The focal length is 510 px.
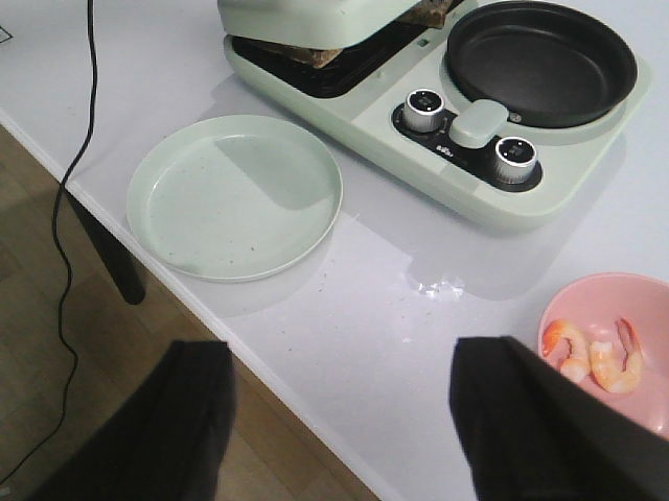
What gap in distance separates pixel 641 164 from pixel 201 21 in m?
0.512

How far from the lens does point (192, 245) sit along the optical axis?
433 mm

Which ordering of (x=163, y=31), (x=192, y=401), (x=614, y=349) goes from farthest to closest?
1. (x=163, y=31)
2. (x=614, y=349)
3. (x=192, y=401)

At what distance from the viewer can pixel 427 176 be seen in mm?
419

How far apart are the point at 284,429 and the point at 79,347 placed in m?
0.531

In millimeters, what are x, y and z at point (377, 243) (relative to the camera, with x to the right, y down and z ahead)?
(40, 5, 441)

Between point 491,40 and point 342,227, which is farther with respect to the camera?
point 491,40

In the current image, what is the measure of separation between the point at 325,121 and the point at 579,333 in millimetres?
269

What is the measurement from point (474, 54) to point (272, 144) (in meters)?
0.212

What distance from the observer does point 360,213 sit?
45.8 cm

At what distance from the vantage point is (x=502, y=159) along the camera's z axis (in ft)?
1.284

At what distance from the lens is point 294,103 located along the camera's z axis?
0.481 m

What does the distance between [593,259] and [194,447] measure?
430mm

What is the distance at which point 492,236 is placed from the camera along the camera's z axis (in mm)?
448

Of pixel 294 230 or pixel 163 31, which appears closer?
pixel 294 230

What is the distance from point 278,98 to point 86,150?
0.195m

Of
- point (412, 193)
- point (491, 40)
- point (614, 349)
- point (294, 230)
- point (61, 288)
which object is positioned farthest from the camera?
point (61, 288)

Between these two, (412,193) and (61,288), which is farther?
(61,288)

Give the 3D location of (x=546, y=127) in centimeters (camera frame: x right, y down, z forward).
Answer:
(18.1, -9.3, 43.6)

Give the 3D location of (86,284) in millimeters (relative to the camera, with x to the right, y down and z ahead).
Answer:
(-626, 118, 1324)

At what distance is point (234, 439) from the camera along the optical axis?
109.9 cm

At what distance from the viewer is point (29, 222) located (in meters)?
1.433

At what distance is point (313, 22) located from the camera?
37.6cm
